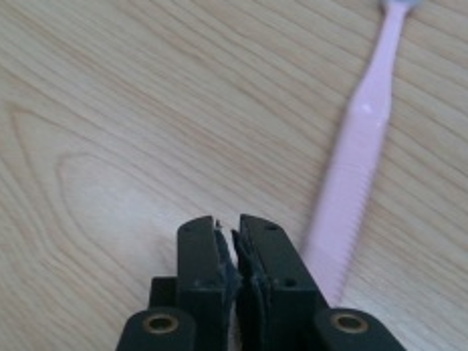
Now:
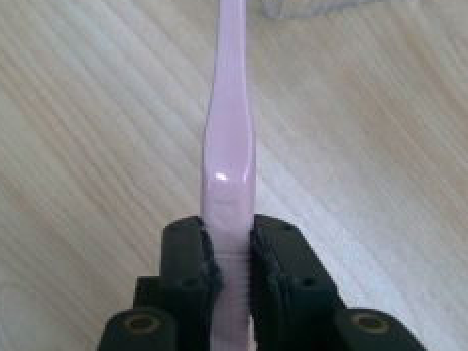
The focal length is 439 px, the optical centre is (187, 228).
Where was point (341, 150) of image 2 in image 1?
out of view
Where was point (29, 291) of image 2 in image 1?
[103, 158]
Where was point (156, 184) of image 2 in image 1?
[261, 29]
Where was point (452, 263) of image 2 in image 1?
out of view
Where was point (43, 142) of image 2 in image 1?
[114, 9]
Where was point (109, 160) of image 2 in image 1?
[198, 15]
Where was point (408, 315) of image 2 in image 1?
out of view
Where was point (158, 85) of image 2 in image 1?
out of view
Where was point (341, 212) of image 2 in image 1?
out of view
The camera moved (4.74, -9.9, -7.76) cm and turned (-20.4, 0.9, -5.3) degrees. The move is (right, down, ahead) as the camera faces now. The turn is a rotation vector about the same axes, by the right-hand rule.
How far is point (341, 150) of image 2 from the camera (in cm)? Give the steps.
Match in image 1: out of view, so can't triangulate
Estimated depth: about 20.0 cm
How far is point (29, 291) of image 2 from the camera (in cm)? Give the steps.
Match in image 1: (103, 158)
Lens distortion: small
With the camera's turn undone = (103, 158) rotated by (20.4, -0.9, 5.3) degrees = (99, -30)
Parallax in y = -30 - 291 = -321 px
Pixels from centre = -30 - 228 = -258 px
Depth = (focal length * move down - pixels from centre * move ahead) / parallax = (439 * (-9.9) - (-258) * (-7.76)) / (-321) = (-4346.1 - 2002.08) / (-321) = -6348.18 / (-321) = 19.8 cm
